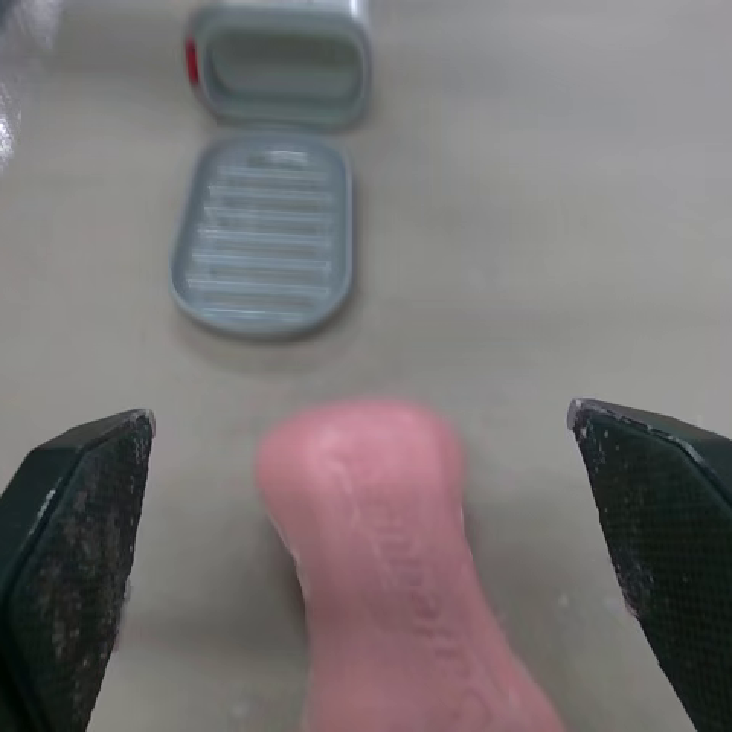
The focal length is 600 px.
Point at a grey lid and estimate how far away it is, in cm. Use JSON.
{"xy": [261, 258], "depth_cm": 21.1}
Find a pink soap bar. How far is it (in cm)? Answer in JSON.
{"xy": [360, 479], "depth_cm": 13.5}
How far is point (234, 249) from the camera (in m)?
0.21
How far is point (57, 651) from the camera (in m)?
0.06
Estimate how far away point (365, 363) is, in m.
0.19
